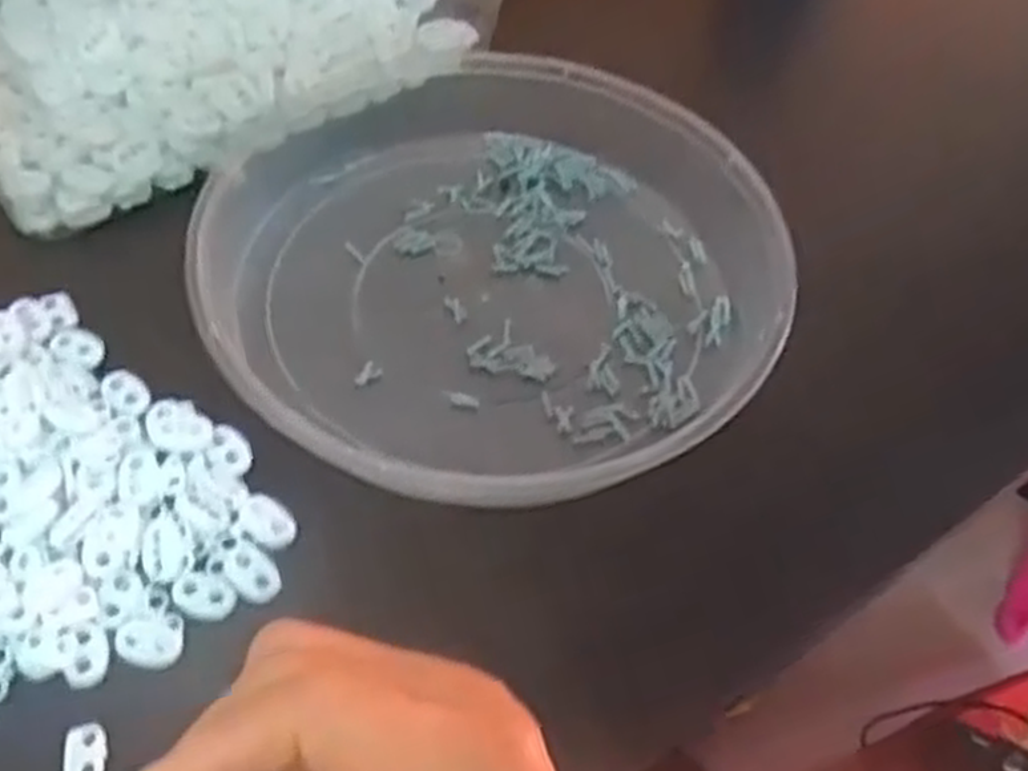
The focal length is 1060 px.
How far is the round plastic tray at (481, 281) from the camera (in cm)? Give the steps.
Endpoints: (185, 277), (796, 277)
Physical size ≈ 26.0 cm
Size in pixels = 796 − 185 = 611 px
Depth = focal length × physical size ÷ size in pixels = 1060 × 26.0 ÷ 611 = 45.1 cm
